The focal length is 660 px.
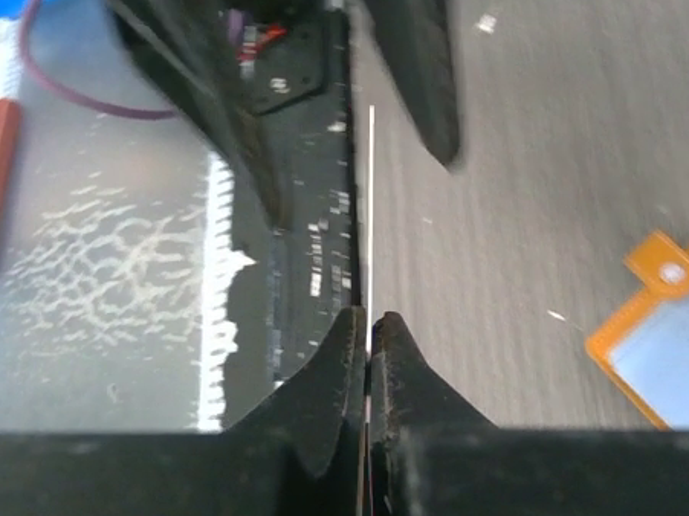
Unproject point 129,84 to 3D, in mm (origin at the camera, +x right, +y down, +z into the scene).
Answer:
(-204, -165, 634)

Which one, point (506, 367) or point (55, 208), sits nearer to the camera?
point (506, 367)

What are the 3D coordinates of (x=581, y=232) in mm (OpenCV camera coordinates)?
(120, -13, 328)

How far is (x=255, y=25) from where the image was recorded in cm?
52.7

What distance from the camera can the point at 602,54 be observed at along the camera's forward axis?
0.348m

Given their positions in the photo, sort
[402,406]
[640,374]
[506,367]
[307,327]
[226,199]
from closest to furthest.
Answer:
1. [402,406]
2. [640,374]
3. [506,367]
4. [307,327]
5. [226,199]

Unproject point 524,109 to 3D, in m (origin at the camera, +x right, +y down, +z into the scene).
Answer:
(0.102, -0.085, 0.368)

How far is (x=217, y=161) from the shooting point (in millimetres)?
517

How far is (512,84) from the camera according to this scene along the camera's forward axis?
377 mm

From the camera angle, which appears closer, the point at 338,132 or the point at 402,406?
the point at 402,406

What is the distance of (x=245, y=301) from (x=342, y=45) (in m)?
0.195

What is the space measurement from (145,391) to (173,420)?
4.0cm

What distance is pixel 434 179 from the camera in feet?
1.287

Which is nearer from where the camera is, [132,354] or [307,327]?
[307,327]

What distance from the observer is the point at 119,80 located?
647mm

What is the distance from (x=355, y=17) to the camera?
0.479 m

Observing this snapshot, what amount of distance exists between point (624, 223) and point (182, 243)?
12.87 inches

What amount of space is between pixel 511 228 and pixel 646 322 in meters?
0.091

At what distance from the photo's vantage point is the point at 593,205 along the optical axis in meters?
0.328

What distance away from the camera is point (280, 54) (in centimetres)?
50.1

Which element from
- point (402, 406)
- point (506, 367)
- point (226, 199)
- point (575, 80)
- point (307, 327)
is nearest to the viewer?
point (402, 406)

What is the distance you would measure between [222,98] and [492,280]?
0.227 meters

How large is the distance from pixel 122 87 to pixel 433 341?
0.433 metres
